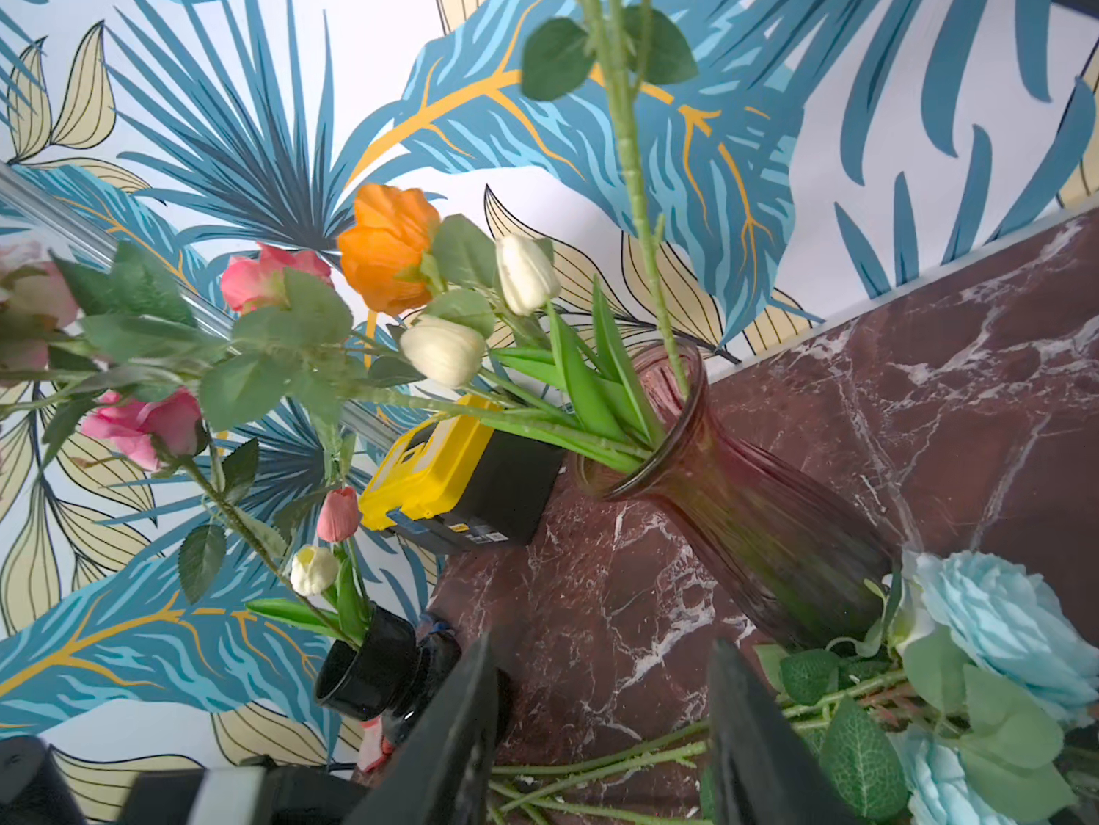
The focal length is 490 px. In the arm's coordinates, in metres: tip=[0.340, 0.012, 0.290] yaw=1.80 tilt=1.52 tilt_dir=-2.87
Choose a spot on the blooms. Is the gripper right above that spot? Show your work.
Blooms: pixel (1002, 623)
Where the gripper would land: below the picture
Gap right in the picture ~ 0.058 m
Gap up in the picture ~ 0.074 m
Picture right, in the arm's axes = (cos(yaw), sin(yaw)) = (cos(1.80), sin(1.80)) = (-0.227, 0.974)
Picture up, in the arm's axes = (-sin(yaw), cos(yaw)) = (-0.974, -0.227)
Move = gap right * picture right + gap up * picture up = 0.058 * (-0.227, 0.974) + 0.074 * (-0.974, -0.227) = (-0.085, 0.040) m
New position = tip + move = (0.340, 0.012) + (-0.085, 0.040) = (0.255, 0.052) m
Length of the move = sqrt((-0.085)**2 + 0.040**2) = 0.094 m
Lined up (within 0.02 m)? 0.094 >= 0.02, so no
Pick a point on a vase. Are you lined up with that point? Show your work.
Vase: pixel (758, 523)
Where the gripper would land: below the picture
Gap right in the picture ~ -0.014 m
Gap up in the picture ~ 0.144 m
Picture right, in the arm's axes = (cos(yaw), sin(yaw)) = (cos(1.80), sin(1.80)) = (-0.227, 0.974)
Picture up, in the arm's axes = (-sin(yaw), cos(yaw)) = (-0.974, -0.227)
Move = gap right * picture right + gap up * picture up = -0.014 * (-0.227, 0.974) + 0.144 * (-0.974, -0.227) = (-0.137, -0.046) m
New position = tip + move = (0.340, 0.012) + (-0.137, -0.046) = (0.203, -0.034) m
Length of the move = sqrt((-0.137)**2 + (-0.046)**2) = 0.145 m
Lined up (within 0.02 m)? 0.145 >= 0.02, so no
